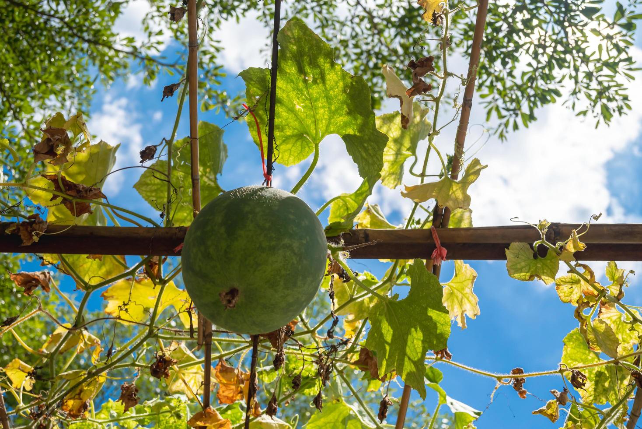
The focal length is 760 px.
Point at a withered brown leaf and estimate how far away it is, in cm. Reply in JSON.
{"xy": [74, 193], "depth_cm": 112.5}
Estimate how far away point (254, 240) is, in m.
0.881
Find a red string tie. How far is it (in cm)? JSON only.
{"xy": [260, 145], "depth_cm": 107.9}
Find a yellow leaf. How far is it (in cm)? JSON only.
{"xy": [144, 300], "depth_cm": 136.1}
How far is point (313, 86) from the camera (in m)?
1.059
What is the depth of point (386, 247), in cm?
103.9
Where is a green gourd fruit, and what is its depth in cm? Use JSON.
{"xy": [253, 259], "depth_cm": 87.3}
